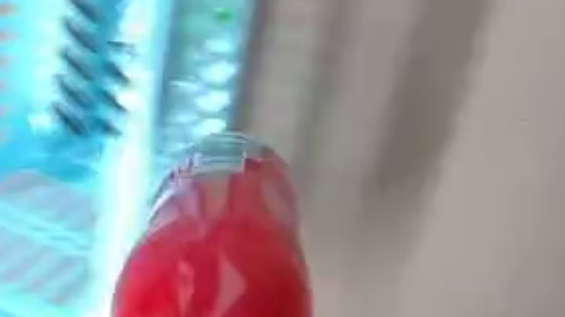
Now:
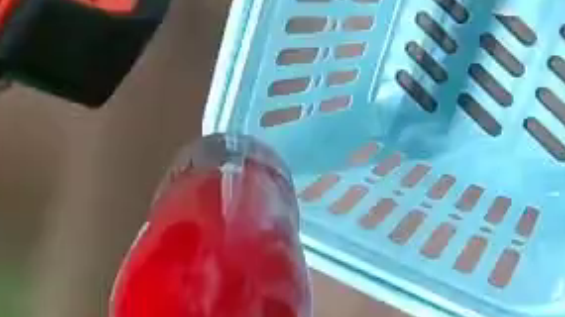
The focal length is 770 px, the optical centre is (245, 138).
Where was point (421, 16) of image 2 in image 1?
[64, 49]
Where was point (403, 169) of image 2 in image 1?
[44, 194]
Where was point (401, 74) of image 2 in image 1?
[56, 103]
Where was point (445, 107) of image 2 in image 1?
[91, 130]
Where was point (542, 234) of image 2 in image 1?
hidden
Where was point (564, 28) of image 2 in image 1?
hidden
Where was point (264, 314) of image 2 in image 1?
moved
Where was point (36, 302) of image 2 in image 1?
out of view
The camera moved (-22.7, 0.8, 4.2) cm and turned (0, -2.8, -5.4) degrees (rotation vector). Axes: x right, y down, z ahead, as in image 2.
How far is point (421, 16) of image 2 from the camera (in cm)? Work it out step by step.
Same point in image 1: (64, 49)
Lens distortion: small
Corrected for the turn = (64, 49) rotated by (0, 2.8, 5.4) degrees = (112, 35)
Disparity in x = 112 − 421 = -309 px
Pixels from centre = 112 − 245 = -133 px
Depth = (focal length × move right − pixels from centre × move ahead) / disparity = (770 × (-22.7) − (-133) × 4.2) / (-309) = (-17479 − (-558.6)) / (-309) = -16920.4 / (-309) = 54.8 cm
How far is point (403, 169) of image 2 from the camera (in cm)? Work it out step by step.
Same point in image 1: (44, 194)
Lens distortion: small
Corrected for the turn = (44, 194) rotated by (0, 2.8, 5.4) degrees = (79, 176)
Disparity in x = 79 − 403 = -324 px
Pixels from centre = 79 − 245 = -166 px
Depth = (focal length × move right − pixels from centre × move ahead) / disparity = (770 × (-22.7) − (-166) × 4.2) / (-324) = (-17479 − (-697.2)) / (-324) = -16781.8 / (-324) = 51.8 cm
